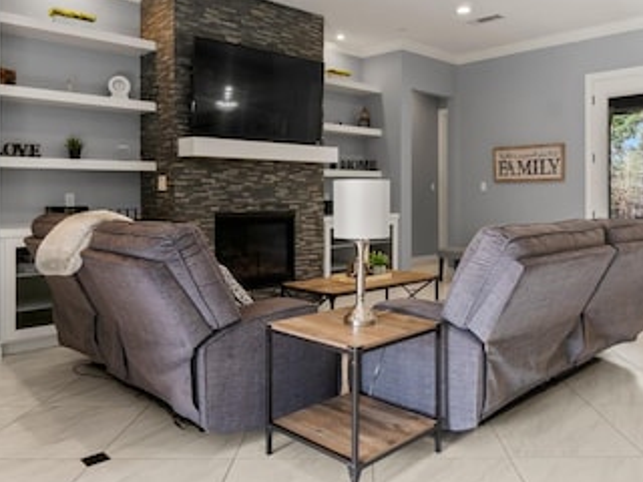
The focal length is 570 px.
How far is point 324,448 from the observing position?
221 cm

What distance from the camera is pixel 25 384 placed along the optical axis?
11.5 ft

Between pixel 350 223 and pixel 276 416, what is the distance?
96 centimetres

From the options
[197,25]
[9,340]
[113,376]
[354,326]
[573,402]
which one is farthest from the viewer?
[197,25]

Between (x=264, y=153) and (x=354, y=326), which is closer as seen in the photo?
(x=354, y=326)

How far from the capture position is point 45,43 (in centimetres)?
480

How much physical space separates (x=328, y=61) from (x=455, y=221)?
103 inches

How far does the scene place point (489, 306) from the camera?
232 cm

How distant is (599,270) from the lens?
275 cm

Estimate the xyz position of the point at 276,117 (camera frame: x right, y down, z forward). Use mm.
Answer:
(-409, -1190, 5391)

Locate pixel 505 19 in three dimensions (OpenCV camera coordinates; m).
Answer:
(1.91, -2.30, 5.56)

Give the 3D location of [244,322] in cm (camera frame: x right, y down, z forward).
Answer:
(-32, 34, 253)

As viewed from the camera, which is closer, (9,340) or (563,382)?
(563,382)

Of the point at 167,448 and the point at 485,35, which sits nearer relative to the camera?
the point at 167,448

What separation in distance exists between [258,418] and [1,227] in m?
2.85

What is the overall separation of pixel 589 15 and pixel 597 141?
132cm

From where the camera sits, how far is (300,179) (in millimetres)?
5820

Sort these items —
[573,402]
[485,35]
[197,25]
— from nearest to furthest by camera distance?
[573,402] < [197,25] < [485,35]

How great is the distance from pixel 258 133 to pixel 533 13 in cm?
297

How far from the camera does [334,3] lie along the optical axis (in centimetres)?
530

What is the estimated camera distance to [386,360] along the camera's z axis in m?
2.64

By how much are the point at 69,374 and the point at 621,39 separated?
5781mm

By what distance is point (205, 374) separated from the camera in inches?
97.6
